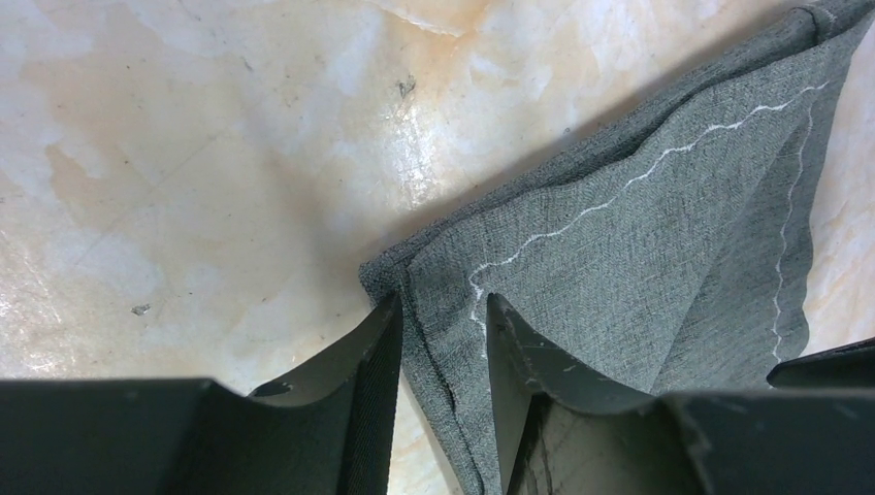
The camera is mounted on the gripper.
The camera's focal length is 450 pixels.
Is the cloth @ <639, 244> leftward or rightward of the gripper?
Pretty sure it's right.

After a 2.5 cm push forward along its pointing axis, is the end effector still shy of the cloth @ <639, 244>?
Yes.

